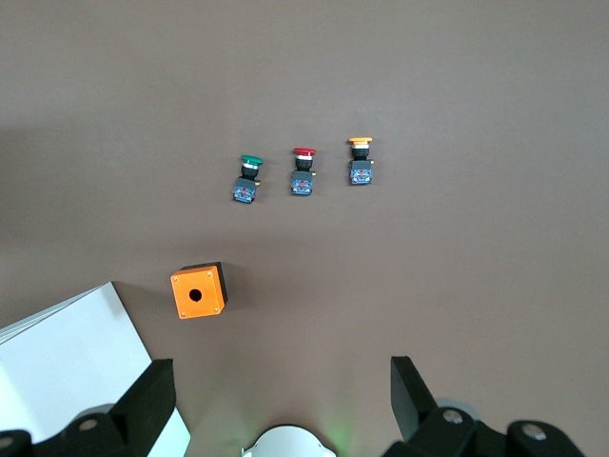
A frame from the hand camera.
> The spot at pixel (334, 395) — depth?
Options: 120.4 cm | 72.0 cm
72.0 cm
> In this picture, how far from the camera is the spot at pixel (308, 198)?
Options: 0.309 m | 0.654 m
0.654 m
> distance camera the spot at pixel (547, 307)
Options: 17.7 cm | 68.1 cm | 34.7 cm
68.1 cm
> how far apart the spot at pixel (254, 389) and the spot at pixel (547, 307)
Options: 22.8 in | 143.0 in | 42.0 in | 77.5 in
22.8 in
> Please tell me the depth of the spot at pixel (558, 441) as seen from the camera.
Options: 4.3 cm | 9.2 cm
9.2 cm
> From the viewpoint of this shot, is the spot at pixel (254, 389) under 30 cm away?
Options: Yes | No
No
